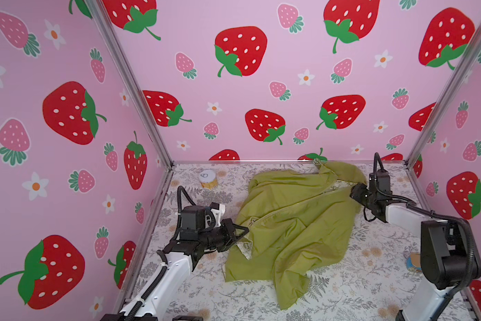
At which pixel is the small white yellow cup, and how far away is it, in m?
(208, 179), 1.108 m
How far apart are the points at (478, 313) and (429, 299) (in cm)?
48.7
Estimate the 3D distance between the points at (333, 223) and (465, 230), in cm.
54.1
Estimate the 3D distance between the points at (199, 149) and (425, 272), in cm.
103.5
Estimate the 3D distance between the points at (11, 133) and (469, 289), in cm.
138.1
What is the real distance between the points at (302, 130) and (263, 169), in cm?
25.9
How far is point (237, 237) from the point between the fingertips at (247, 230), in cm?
6.5
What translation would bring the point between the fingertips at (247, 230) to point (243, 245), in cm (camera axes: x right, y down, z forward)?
-2.5, 6.9, 8.9
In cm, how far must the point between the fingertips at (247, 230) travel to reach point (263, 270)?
16.7
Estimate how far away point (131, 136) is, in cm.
99.1
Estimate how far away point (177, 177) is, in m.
1.188
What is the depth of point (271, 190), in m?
1.037
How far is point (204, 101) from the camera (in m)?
1.031
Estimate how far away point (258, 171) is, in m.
1.210
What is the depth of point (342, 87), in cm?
97.9
